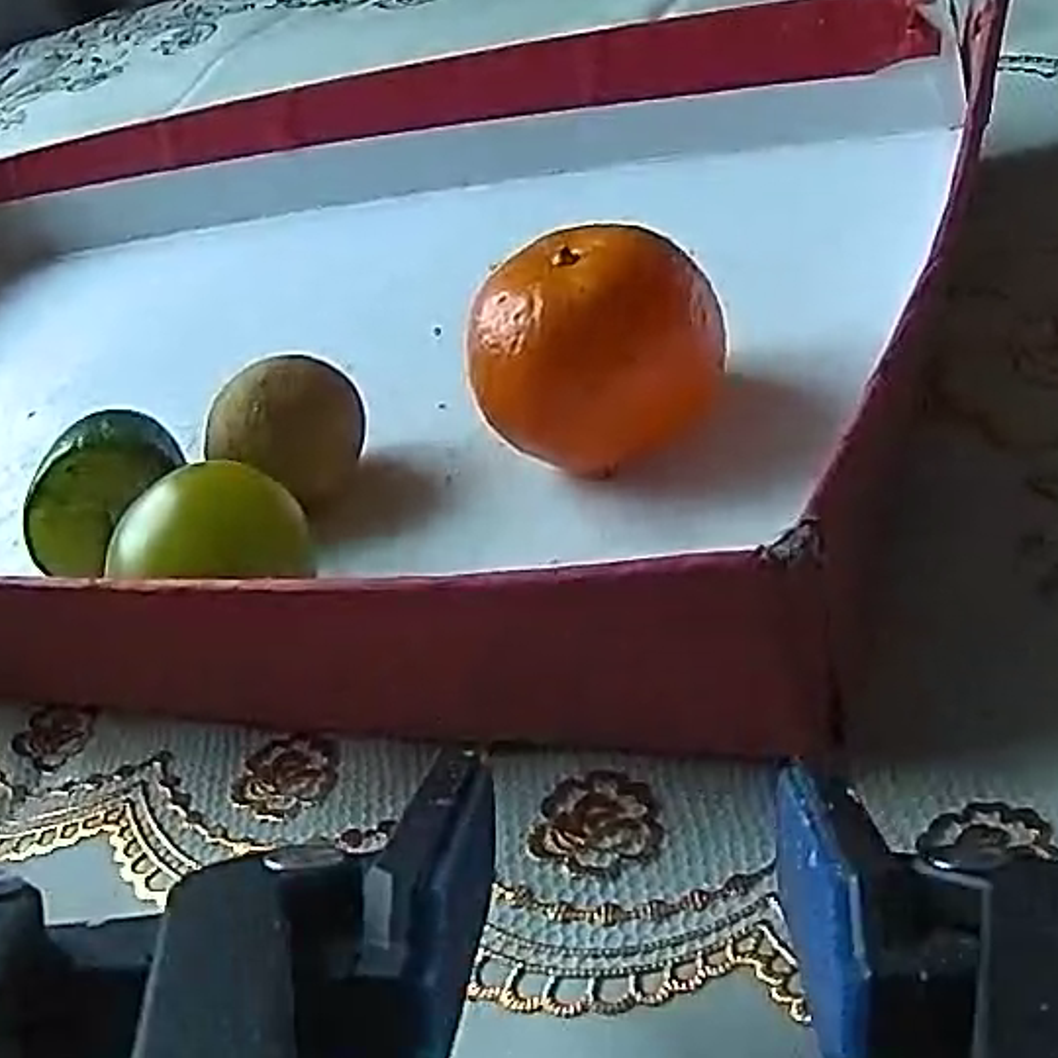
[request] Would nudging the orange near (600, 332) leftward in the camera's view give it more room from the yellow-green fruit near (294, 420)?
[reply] No.
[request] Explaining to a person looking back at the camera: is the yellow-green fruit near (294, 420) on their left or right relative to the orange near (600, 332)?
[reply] Right.
